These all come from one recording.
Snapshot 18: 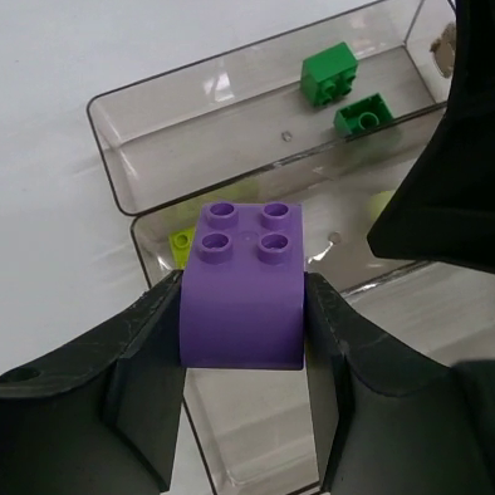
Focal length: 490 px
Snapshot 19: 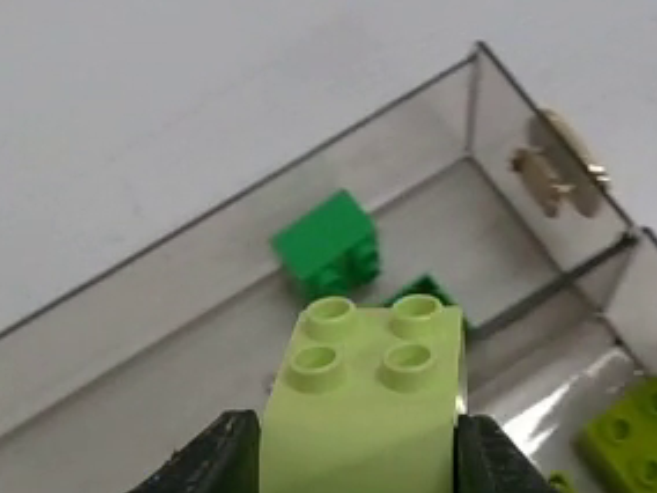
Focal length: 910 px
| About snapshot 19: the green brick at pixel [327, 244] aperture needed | 32 mm |
